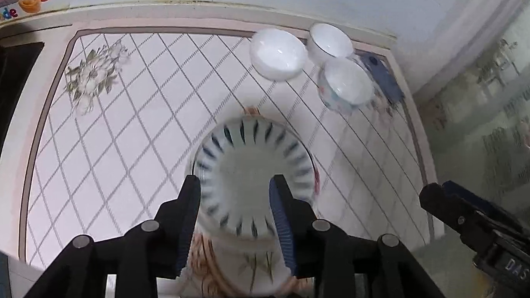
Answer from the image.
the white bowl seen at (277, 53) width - 10.9 centimeters.
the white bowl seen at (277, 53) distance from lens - 43.9 centimeters.
